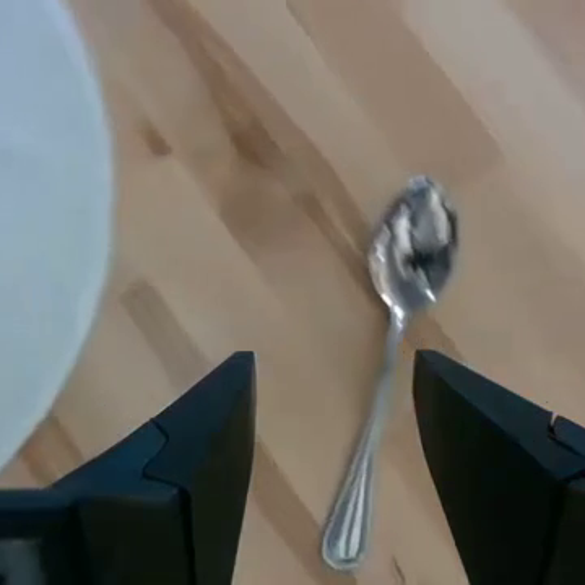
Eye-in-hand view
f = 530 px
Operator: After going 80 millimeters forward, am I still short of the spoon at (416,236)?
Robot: Yep
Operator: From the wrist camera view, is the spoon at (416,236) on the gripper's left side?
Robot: Nope
